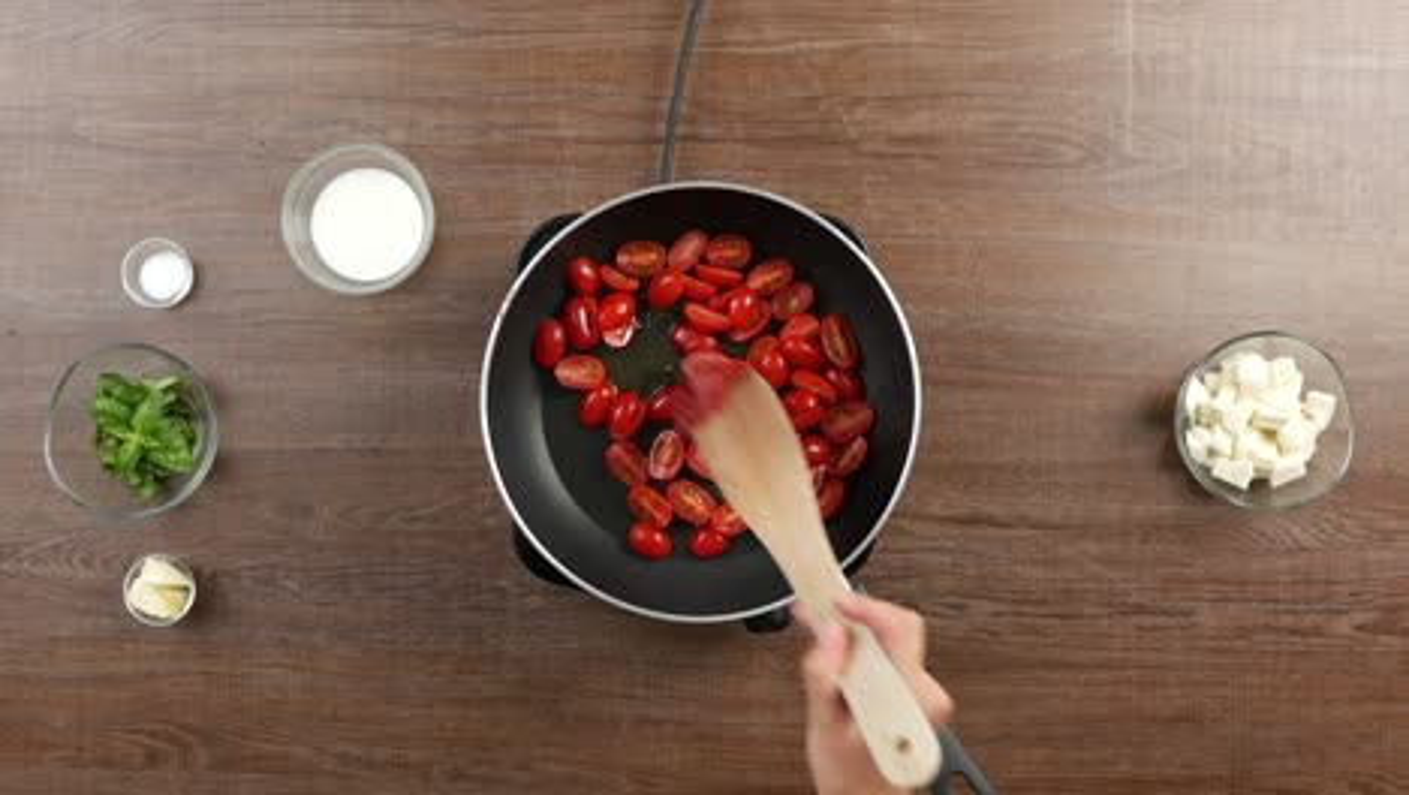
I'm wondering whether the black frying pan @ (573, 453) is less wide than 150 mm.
No
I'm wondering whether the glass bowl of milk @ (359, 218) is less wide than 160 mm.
Yes
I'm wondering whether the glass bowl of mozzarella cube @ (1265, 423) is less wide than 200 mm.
Yes
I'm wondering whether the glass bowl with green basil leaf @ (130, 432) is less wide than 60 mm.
No
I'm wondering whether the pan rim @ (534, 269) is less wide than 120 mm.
No
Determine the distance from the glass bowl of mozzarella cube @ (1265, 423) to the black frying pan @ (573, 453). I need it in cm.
44.8 cm or so.
